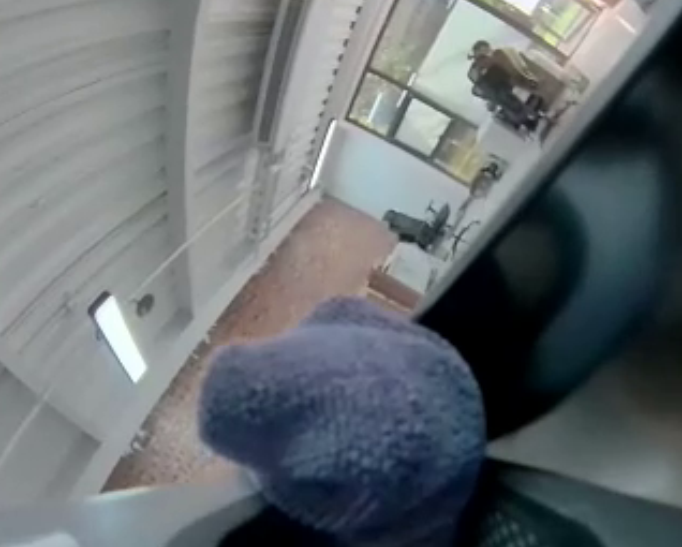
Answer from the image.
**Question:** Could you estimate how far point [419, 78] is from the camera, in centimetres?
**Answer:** 435.8 cm or so.

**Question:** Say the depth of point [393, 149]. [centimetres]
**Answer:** Maybe 510.5 cm.

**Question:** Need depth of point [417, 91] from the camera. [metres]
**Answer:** Somewhere near 4.491 m.

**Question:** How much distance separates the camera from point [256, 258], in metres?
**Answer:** The camera is 4.375 m from point [256, 258].

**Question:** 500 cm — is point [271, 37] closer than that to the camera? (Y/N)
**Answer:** Y

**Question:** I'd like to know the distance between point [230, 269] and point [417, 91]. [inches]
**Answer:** Around 146.4 in.

